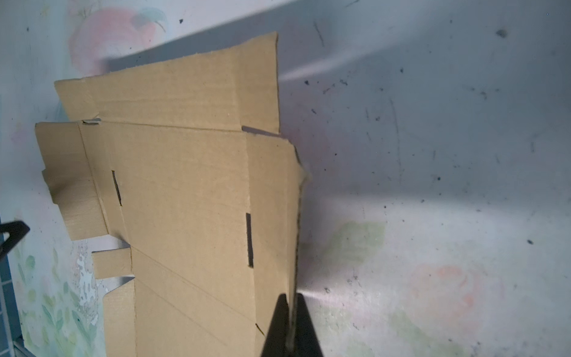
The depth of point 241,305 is 16.5 centimeters.
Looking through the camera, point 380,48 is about 13.3 centimeters away.
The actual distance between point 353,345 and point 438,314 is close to 6.6 centimeters.
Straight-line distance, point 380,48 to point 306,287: 17.0 centimeters.
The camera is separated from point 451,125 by 12.1 centimeters.
